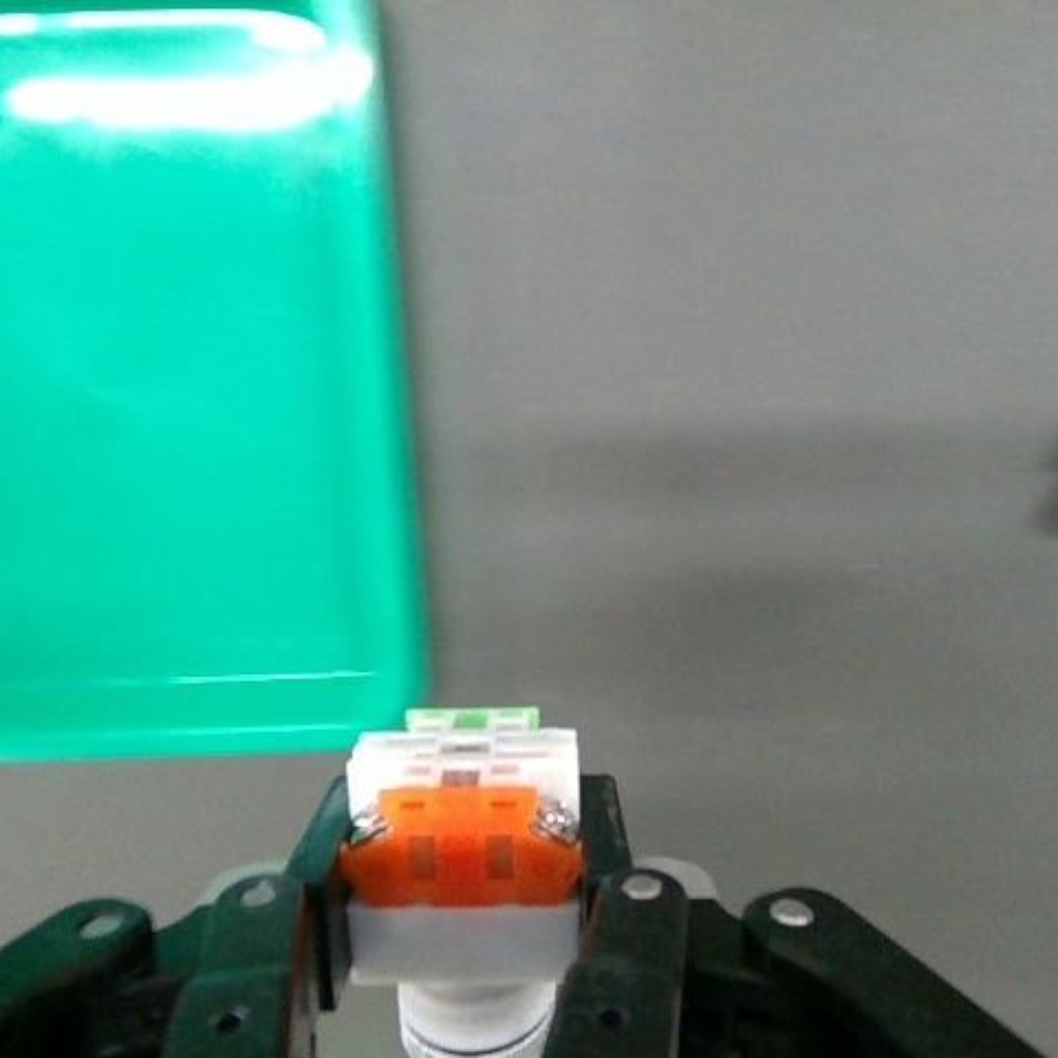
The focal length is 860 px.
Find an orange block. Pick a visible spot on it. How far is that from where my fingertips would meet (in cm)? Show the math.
Where the fingertips would meet: at (475, 861), depth ≈ 16.4 cm
Orange block: at (457, 847), depth ≈ 12.8 cm
Ahead = object depth − fingertip depth = 12.8 − 16.4 = -3.6 cm
Right of the fingertips ≈ 0.0 cm
Down from the fingertips ≈ -1.6 cm
Straight-line distance = √(ahead² + right² + down²) = √((-3.6)² + 0.0² + (-1.6)²) = 3.9 cm
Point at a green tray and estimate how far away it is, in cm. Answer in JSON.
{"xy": [117, 508], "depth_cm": 38.5}
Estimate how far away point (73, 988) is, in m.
0.099
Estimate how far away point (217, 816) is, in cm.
44.1
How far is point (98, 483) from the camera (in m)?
0.381
